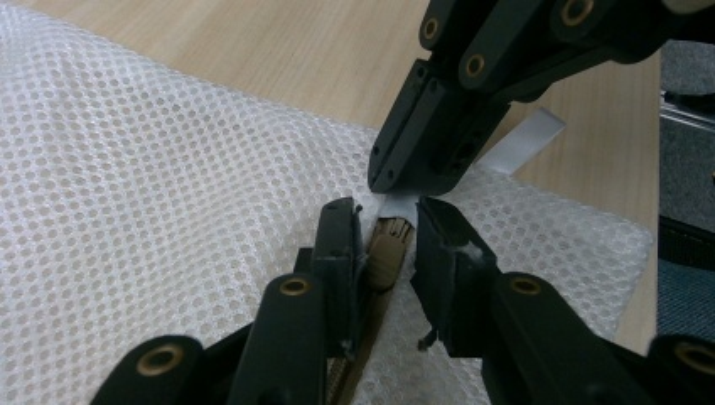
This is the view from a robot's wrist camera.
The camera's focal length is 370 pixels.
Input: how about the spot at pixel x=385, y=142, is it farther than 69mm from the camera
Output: Yep.
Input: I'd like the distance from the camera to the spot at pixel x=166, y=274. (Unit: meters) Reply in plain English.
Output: The range from the camera to the spot at pixel x=166, y=274 is 0.11m.
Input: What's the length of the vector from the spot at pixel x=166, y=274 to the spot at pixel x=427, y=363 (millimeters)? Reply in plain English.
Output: Between the spot at pixel x=166, y=274 and the spot at pixel x=427, y=363, the distance is 82mm.
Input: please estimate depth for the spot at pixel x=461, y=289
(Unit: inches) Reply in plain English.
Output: In this image, the depth of the spot at pixel x=461, y=289 is roughly 3in.
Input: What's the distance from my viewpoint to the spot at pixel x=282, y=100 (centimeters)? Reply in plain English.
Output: The depth of the spot at pixel x=282, y=100 is 14cm.
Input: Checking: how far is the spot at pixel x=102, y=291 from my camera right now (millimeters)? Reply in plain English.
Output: Measured from the camera, the spot at pixel x=102, y=291 is 110mm away.
